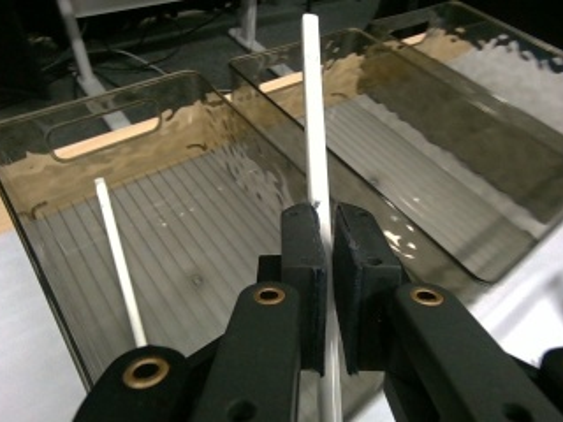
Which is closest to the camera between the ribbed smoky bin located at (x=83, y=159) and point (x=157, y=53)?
ribbed smoky bin located at (x=83, y=159)
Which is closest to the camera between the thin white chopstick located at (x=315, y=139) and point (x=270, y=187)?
thin white chopstick located at (x=315, y=139)
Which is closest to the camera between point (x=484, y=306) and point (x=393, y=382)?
point (x=393, y=382)
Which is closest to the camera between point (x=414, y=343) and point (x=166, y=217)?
point (x=414, y=343)
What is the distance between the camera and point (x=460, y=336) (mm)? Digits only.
60
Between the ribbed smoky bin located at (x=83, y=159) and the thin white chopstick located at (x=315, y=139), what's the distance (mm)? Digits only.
246
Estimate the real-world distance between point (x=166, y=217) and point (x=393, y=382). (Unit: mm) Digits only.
256
